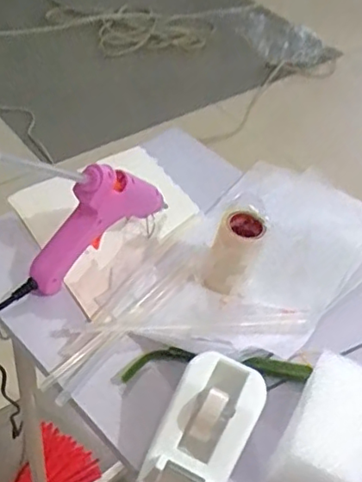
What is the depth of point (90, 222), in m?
0.441
